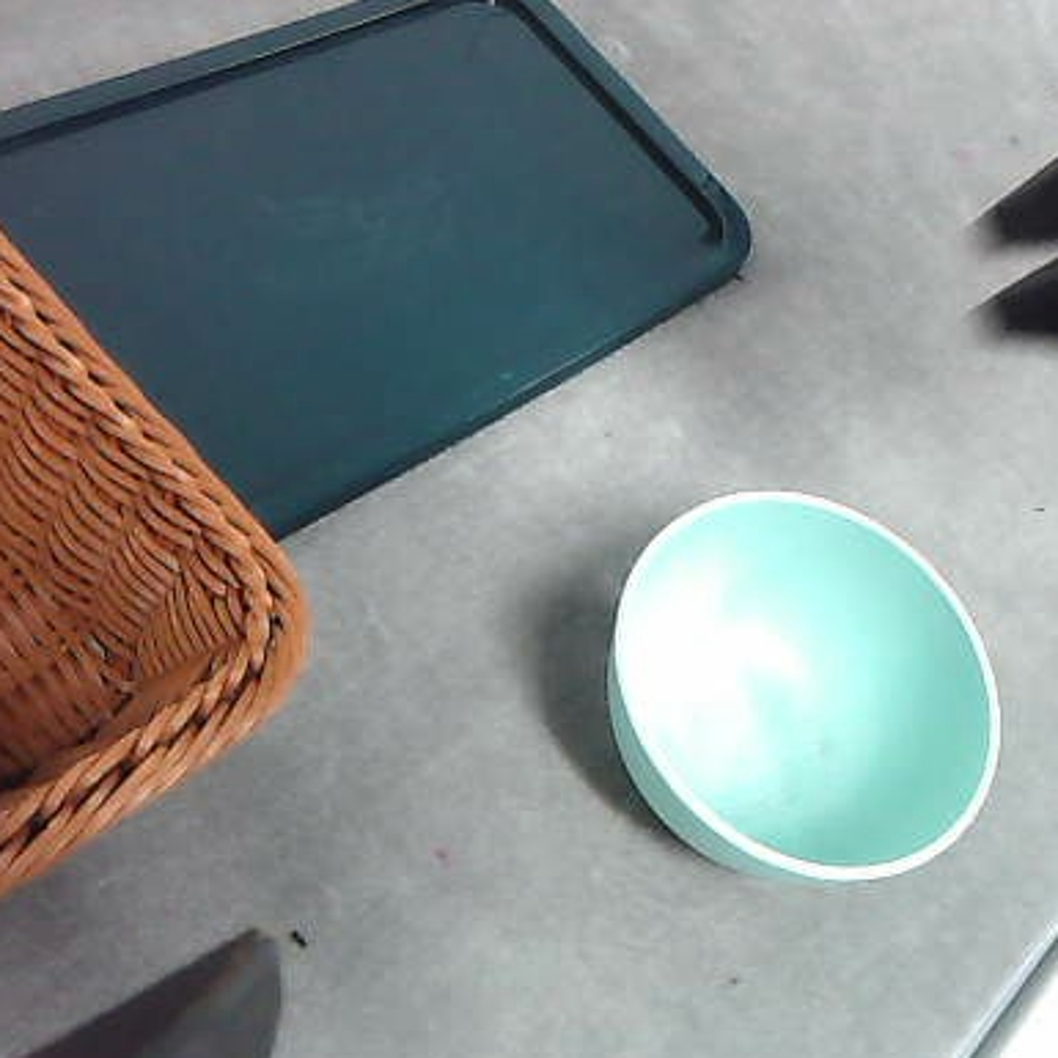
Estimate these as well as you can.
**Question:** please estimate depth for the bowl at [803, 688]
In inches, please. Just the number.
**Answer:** 16.6

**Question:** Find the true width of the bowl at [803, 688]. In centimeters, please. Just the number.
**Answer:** 11.9

